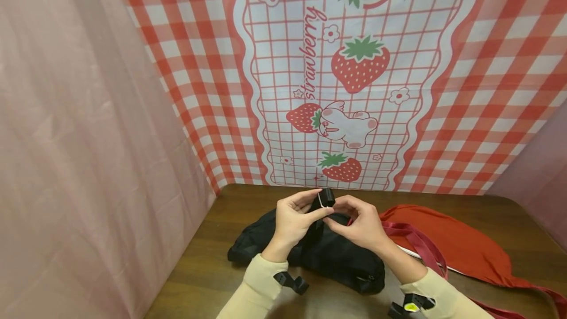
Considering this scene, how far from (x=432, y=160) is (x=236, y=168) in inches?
26.04

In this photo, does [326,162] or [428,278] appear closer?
[428,278]

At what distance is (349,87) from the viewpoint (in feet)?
1.733

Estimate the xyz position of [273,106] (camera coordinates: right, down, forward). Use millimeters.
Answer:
(-13, -164, 608)

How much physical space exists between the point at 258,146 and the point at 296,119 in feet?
0.586

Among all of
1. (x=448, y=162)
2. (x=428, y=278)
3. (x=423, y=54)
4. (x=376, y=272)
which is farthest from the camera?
(x=448, y=162)

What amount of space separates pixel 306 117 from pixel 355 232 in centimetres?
36.3

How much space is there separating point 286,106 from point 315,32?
0.683 feet

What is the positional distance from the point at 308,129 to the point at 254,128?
0.559ft

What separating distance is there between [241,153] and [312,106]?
1.056 ft

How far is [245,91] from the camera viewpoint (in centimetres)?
59.6

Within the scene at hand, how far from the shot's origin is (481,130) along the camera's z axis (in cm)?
58.1

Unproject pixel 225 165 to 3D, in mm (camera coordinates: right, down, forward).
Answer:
(-207, 29, 832)

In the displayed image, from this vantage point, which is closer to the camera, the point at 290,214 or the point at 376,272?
the point at 290,214

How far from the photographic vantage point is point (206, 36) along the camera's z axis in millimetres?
517

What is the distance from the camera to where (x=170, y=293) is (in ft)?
1.802

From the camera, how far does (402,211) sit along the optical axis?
2.122ft

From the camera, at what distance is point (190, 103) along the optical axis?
650mm

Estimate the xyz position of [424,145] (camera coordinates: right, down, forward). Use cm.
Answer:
(42.4, -4.4, 62.5)

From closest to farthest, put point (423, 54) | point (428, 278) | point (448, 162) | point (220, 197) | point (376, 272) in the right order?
point (428, 278) < point (423, 54) < point (376, 272) < point (448, 162) < point (220, 197)

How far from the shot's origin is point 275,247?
40.4cm

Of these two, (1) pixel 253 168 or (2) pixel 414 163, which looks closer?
(2) pixel 414 163

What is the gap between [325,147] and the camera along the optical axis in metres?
0.686
